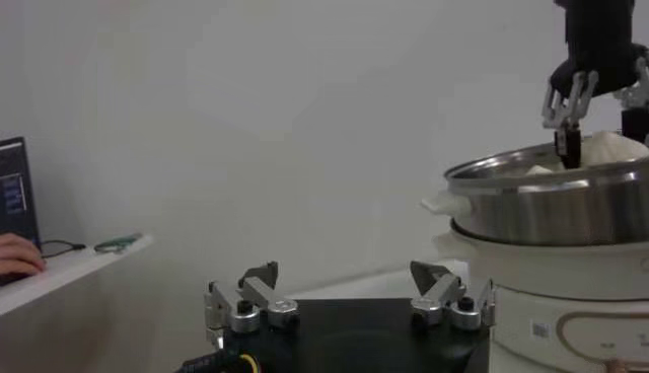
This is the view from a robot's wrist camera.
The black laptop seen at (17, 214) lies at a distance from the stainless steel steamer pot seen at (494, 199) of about 0.891 m.
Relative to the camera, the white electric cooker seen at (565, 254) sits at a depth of 0.309 m.
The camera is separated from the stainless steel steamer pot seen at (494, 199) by 0.348 m.
